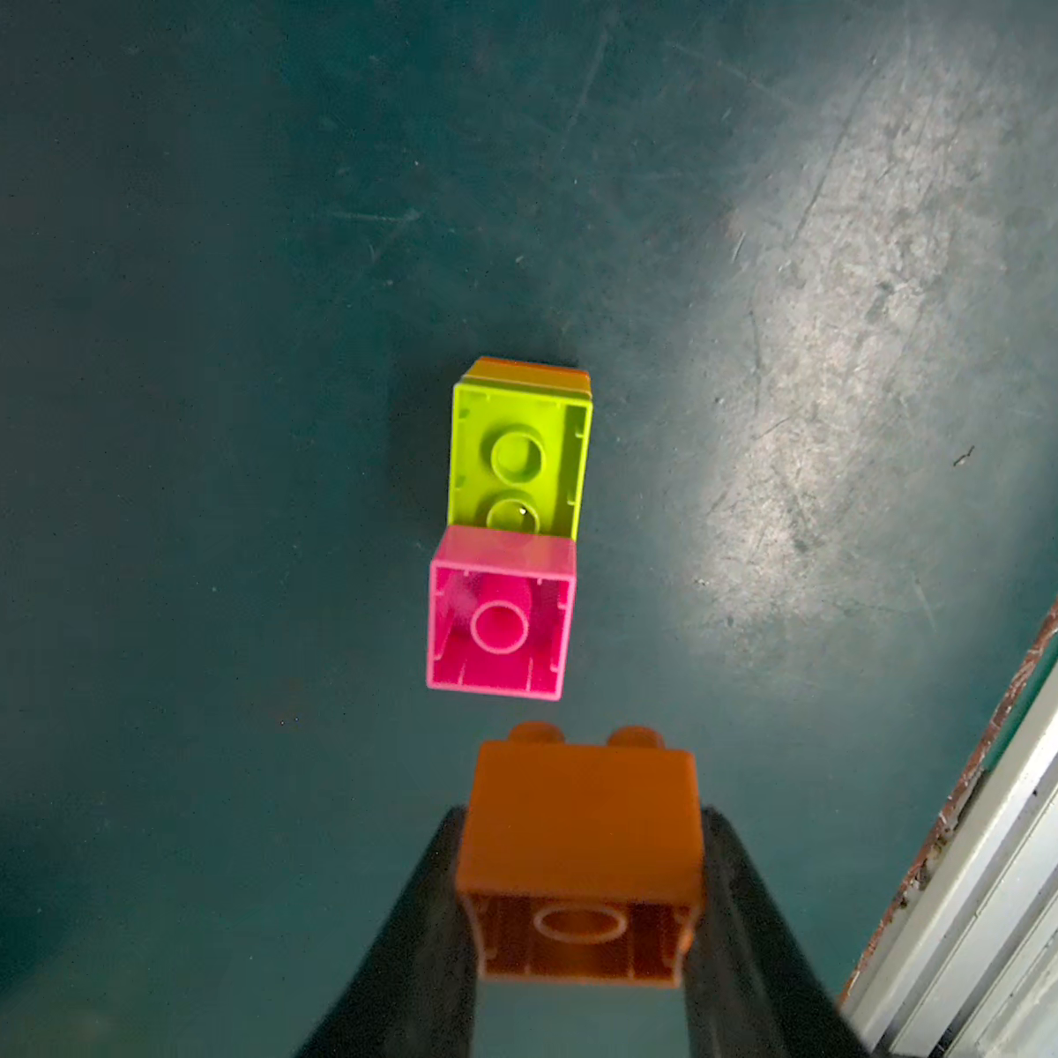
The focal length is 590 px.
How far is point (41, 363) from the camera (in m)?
0.164
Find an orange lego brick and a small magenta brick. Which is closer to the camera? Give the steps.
Orange lego brick: pixel (584, 843), depth ≈ 7.7 cm
Small magenta brick: pixel (502, 578), depth ≈ 13.9 cm
Comparison: 7.7 < 13.9
Closer: orange lego brick
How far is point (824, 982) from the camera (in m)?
0.279
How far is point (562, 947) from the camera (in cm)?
8.6
